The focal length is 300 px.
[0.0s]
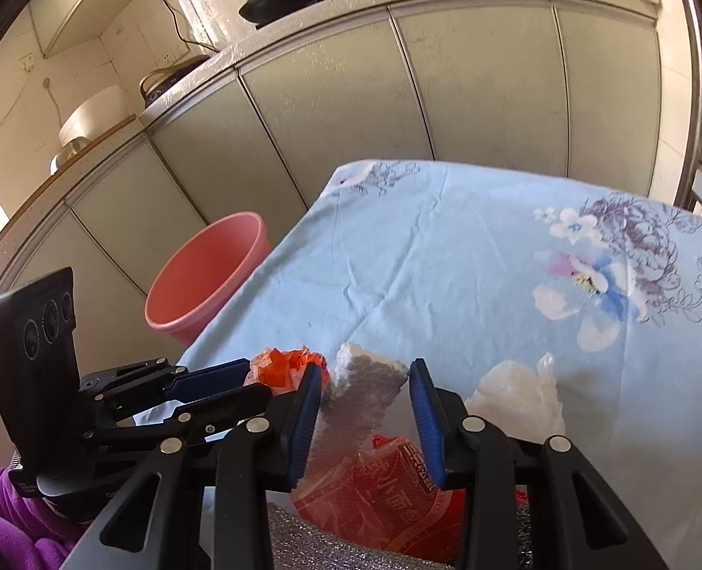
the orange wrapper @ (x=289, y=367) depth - 15.2 cm
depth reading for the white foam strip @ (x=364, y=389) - 11.3 cm
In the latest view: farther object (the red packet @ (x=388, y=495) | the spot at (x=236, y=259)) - The spot at (x=236, y=259)
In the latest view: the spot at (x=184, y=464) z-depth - 5.9 cm
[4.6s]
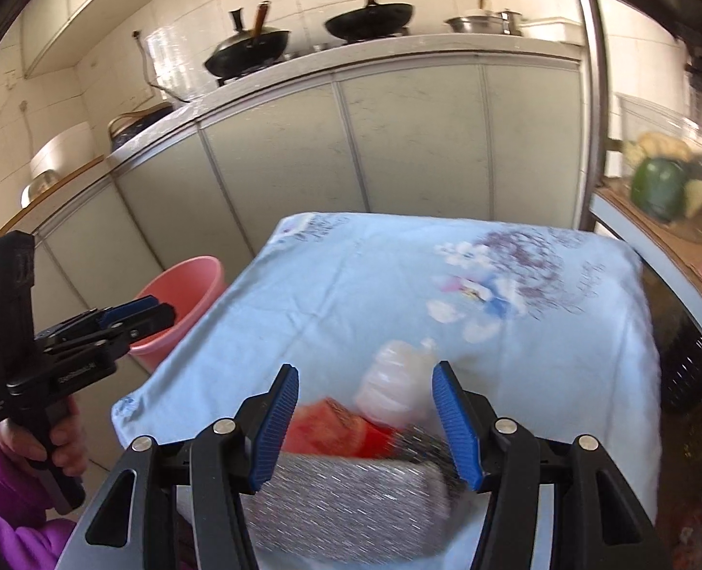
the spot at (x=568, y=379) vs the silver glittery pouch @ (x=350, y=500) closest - The silver glittery pouch @ (x=350, y=500)
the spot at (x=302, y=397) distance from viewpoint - 24.7 cm
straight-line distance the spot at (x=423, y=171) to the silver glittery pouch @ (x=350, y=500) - 82.8 cm
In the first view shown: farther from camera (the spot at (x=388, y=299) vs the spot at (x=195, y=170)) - The spot at (x=195, y=170)
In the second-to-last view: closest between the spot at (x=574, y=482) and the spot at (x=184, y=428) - The spot at (x=574, y=482)
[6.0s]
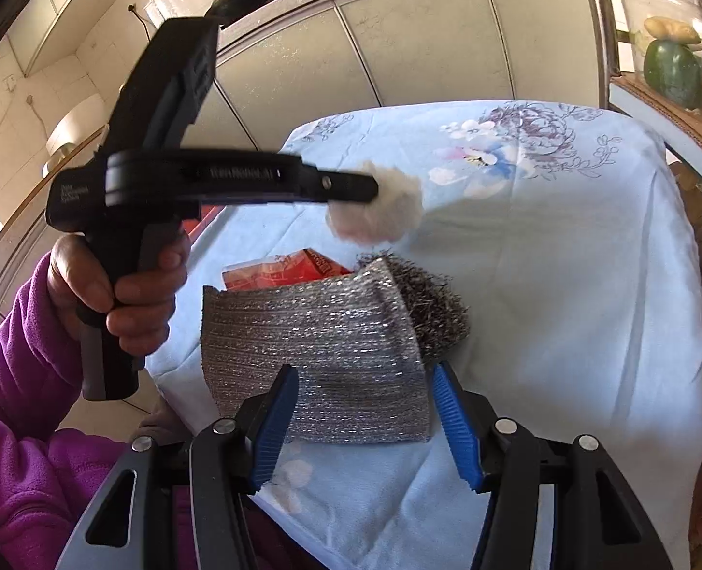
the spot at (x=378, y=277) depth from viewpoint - 11.5 cm
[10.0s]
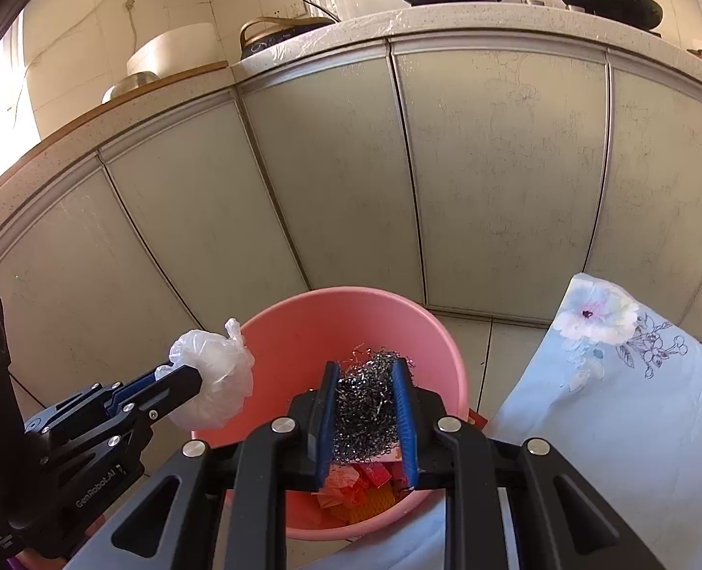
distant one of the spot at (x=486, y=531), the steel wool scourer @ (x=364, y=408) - The steel wool scourer @ (x=364, y=408)
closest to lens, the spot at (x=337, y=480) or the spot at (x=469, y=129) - The spot at (x=337, y=480)
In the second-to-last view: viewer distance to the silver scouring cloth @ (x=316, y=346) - 12.7 cm
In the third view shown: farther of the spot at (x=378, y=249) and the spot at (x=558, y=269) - The spot at (x=378, y=249)
